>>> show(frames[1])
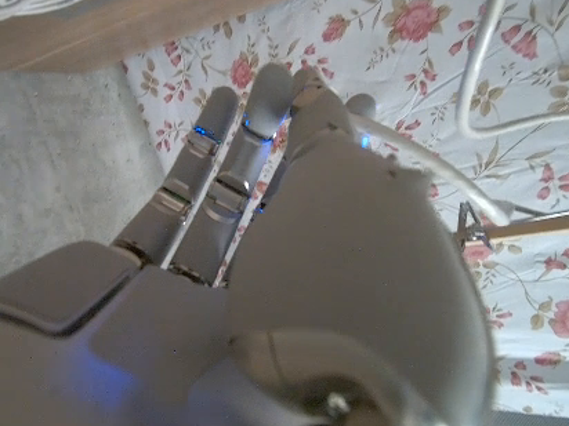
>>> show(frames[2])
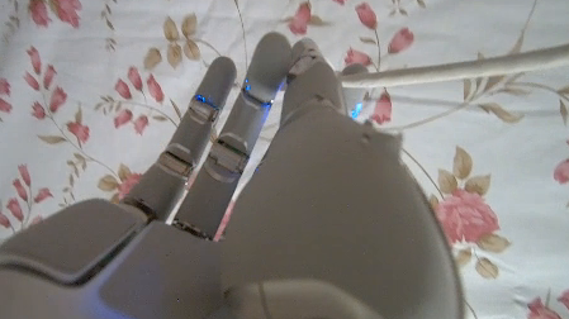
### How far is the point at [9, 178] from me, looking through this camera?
Depth: 293 mm.

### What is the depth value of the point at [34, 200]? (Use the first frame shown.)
484 mm or so.

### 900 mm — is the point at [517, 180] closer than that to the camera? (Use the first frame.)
Yes.

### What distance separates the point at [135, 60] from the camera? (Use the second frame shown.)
Maybe 276 mm.

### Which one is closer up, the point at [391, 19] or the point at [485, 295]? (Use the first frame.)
It's the point at [391, 19].

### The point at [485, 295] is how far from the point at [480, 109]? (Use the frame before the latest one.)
They're about 327 mm apart.

